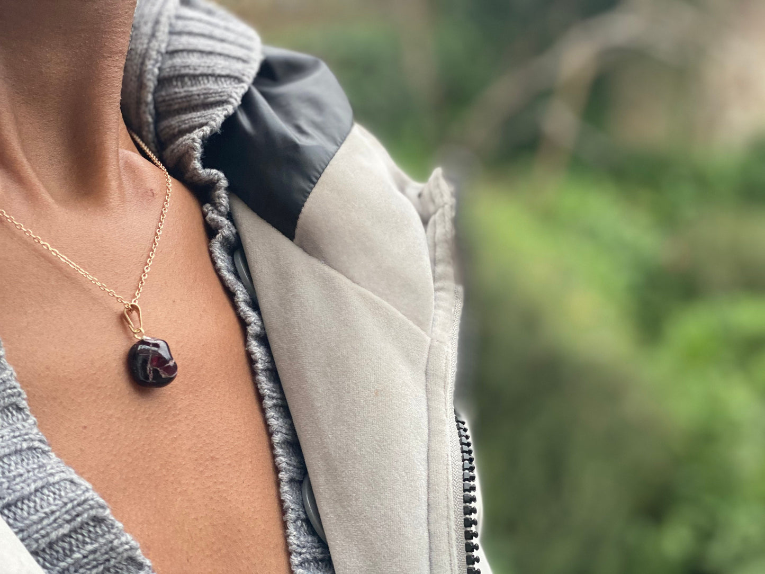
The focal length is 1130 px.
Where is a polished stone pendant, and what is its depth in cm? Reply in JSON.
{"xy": [151, 362], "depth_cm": 36.6}
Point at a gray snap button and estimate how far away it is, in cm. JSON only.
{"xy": [312, 508], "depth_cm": 38.1}
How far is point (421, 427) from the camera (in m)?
0.39
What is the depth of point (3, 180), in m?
0.38
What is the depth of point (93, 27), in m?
0.38
